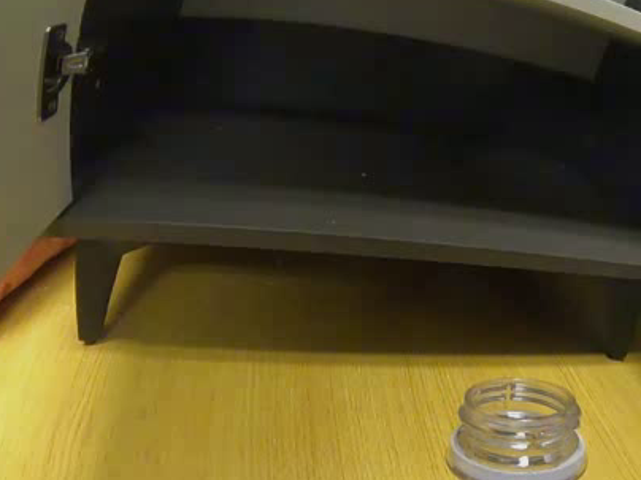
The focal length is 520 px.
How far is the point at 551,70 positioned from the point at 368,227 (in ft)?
1.13

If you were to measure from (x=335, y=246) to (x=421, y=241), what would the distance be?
4.8cm

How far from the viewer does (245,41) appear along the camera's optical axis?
1.552ft

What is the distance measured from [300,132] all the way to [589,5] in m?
0.26

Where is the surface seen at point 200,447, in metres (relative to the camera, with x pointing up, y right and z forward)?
(-0.132, -0.081, 0.276)

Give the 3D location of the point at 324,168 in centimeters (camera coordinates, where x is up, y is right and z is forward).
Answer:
(5.8, 0.1, 36.7)

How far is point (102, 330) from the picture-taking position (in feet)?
1.19

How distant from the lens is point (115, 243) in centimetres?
32.7

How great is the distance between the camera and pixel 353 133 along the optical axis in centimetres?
45.3

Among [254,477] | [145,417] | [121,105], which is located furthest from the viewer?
[121,105]

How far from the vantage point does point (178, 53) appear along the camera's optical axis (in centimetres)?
47.7

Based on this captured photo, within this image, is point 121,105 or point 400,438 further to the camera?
point 121,105

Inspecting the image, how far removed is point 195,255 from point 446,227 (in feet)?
0.81

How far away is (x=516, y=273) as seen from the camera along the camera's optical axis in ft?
1.51

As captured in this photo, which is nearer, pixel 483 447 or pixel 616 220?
pixel 483 447

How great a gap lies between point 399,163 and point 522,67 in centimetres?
21.5

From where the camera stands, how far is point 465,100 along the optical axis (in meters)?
0.50

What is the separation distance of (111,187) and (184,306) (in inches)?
4.98

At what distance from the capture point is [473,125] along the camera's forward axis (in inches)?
20.08

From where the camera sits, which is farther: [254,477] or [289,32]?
[289,32]

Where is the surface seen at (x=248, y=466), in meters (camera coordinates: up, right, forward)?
(-0.141, -0.051, 0.265)

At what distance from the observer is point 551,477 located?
0.09m

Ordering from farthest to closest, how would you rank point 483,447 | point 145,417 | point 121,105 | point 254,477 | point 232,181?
point 121,105
point 232,181
point 145,417
point 254,477
point 483,447
